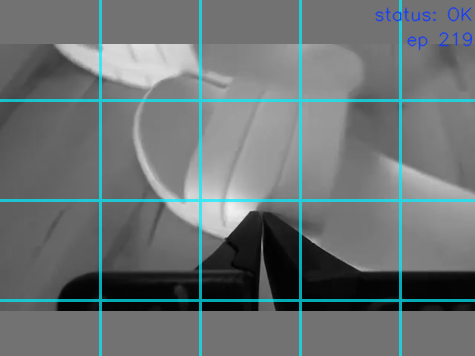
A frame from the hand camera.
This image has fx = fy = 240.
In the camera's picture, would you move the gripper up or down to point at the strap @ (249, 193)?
It's up.

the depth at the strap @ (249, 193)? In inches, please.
I'd estimate 5 inches.

